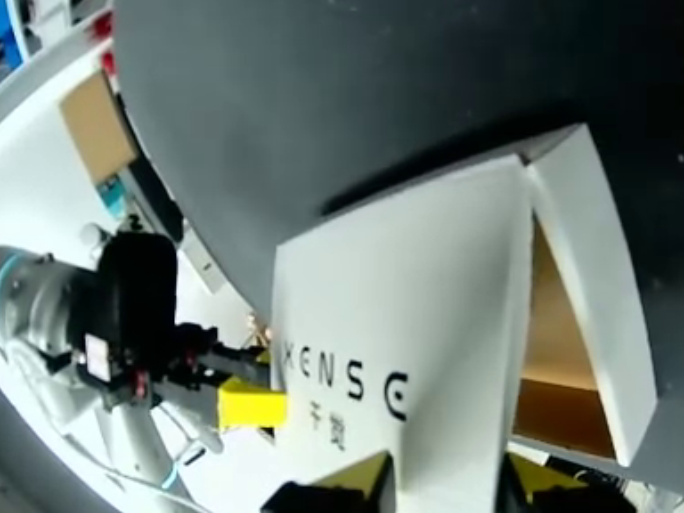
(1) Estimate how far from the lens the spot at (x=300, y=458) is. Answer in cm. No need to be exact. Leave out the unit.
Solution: 20
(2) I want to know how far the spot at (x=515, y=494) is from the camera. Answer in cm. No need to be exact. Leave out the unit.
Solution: 7
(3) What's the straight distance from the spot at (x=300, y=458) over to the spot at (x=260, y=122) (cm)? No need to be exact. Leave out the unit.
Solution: 22
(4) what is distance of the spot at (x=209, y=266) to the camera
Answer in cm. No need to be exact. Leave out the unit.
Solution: 279
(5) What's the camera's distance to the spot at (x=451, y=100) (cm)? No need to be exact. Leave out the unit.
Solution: 13
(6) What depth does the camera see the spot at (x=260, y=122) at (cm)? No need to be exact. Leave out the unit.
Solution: 25
